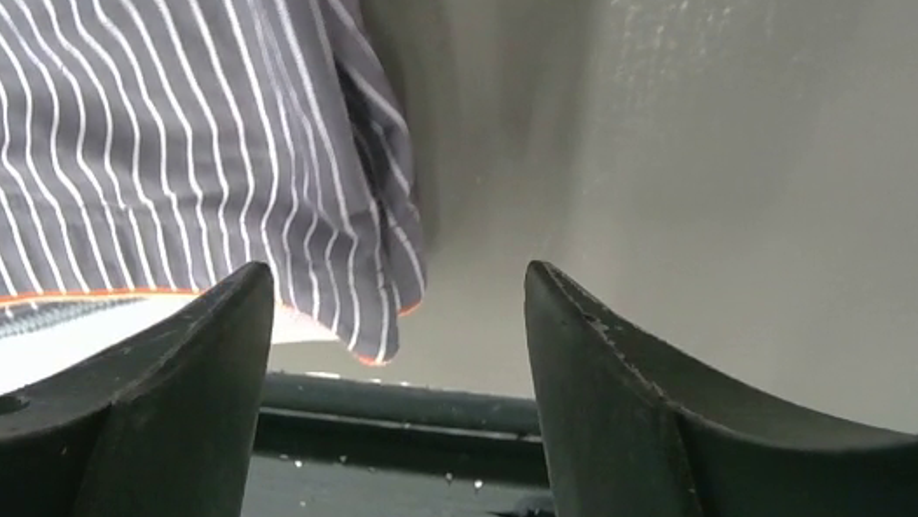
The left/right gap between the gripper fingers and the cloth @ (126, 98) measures 6.5 cm to the left.
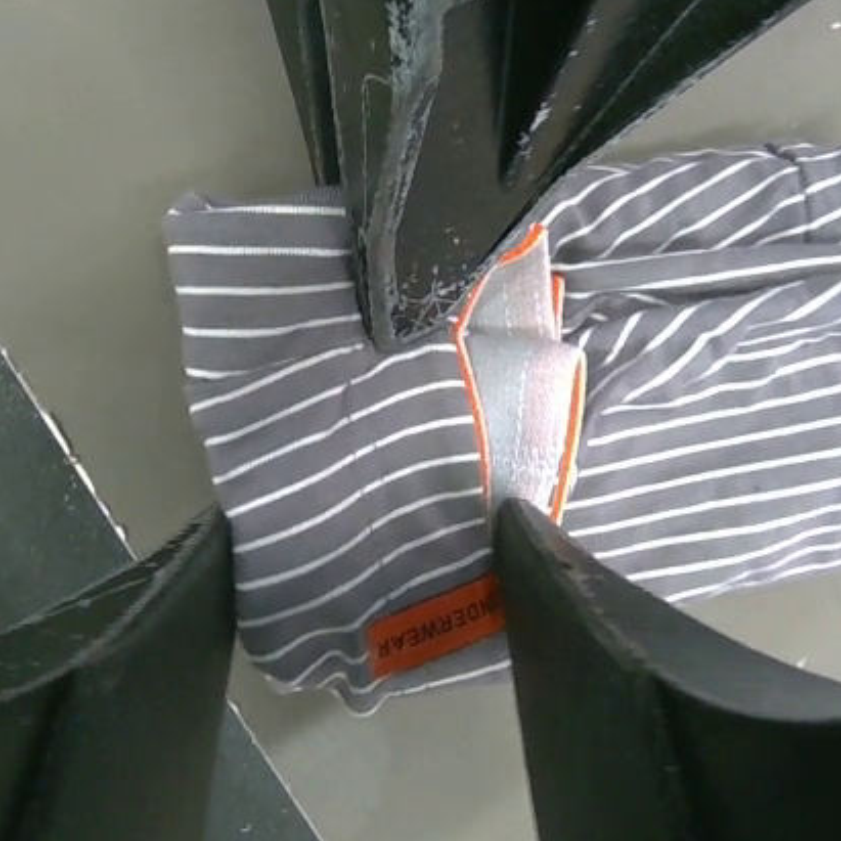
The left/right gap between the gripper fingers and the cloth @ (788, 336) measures 8.5 cm to the right.
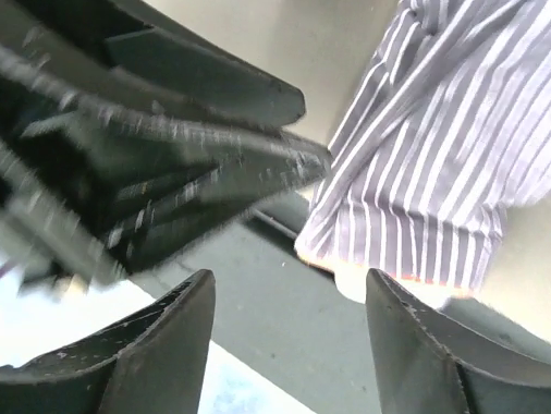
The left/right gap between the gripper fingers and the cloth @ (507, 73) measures 7.2 cm to the right.
